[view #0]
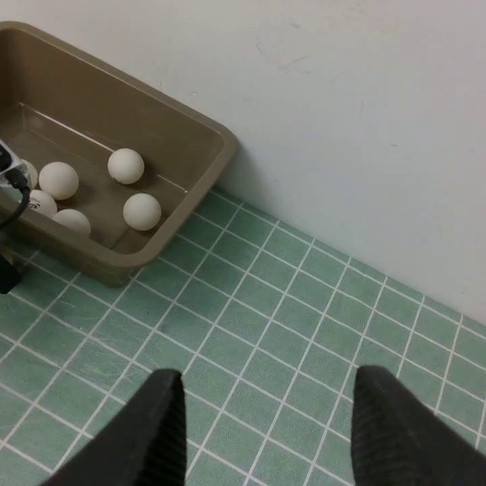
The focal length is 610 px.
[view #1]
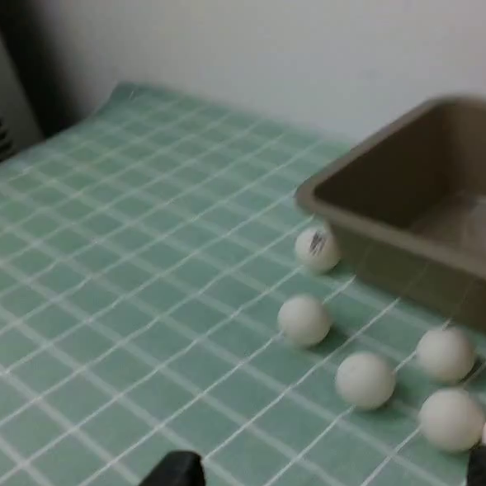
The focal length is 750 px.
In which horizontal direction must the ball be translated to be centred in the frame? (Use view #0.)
right
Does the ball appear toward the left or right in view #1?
right
